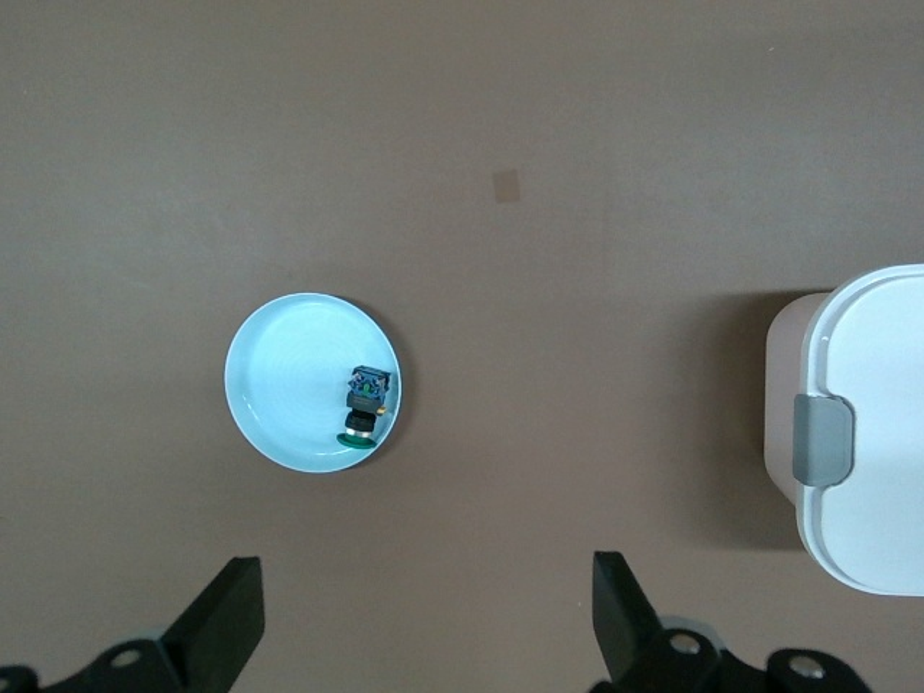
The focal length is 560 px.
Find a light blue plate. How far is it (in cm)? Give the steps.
Pixel: (296, 350)
Opposite edges: (313, 293), (313, 471)
Size in the image = 471 - 293 = 178 px
True size ≈ 18.2 cm
Depth = focal length × true size / size in the image = 560 × 18.2 / 178 = 57.3 cm
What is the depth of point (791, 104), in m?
0.502
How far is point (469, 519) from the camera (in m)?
0.581
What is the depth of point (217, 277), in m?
0.579
